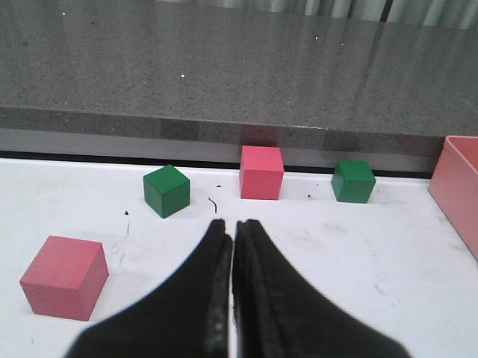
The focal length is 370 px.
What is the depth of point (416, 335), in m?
0.417
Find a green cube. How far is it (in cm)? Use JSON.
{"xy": [166, 191], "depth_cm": 49.6}
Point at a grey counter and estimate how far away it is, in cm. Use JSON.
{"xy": [223, 68], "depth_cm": 72.2}
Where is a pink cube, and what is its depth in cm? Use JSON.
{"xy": [261, 172], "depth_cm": 53.6}
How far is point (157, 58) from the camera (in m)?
0.727
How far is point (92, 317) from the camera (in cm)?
40.0
